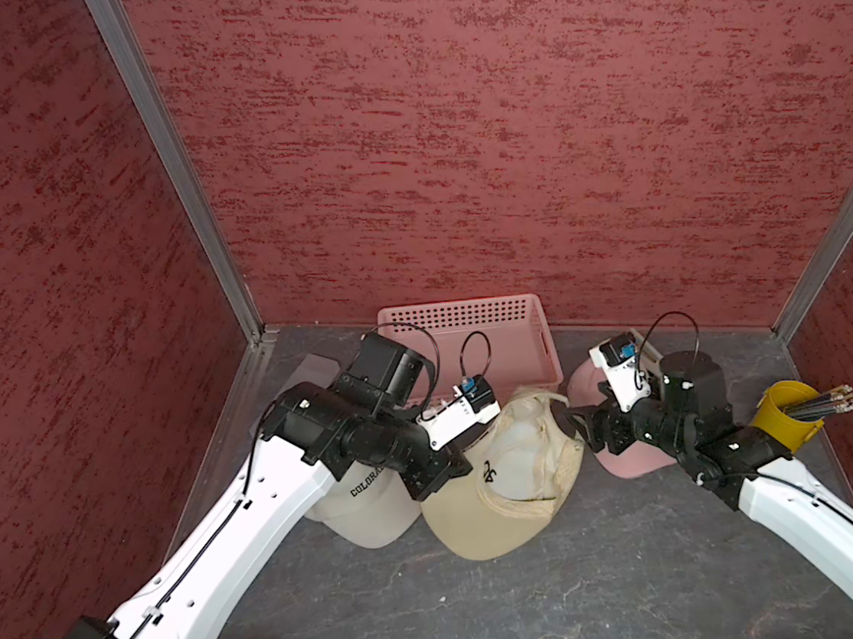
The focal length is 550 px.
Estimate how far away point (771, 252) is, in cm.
111.9
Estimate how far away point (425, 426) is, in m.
0.641
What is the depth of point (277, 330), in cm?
125.0
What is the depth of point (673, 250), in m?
1.112
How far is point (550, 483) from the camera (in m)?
0.835
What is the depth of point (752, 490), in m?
0.547
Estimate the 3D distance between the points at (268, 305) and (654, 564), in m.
0.944
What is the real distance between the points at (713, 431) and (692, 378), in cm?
7.1
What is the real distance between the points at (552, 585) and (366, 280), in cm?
71.1
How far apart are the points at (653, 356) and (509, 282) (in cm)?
34.0
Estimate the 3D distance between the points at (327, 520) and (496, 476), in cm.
32.4
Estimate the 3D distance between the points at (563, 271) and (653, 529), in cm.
53.8
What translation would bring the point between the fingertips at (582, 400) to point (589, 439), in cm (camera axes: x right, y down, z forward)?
-0.2, 4.9, -7.3
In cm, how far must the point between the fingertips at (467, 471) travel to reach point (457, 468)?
9.7
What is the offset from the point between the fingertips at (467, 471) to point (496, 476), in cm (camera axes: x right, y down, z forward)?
3.8, 2.2, 8.9
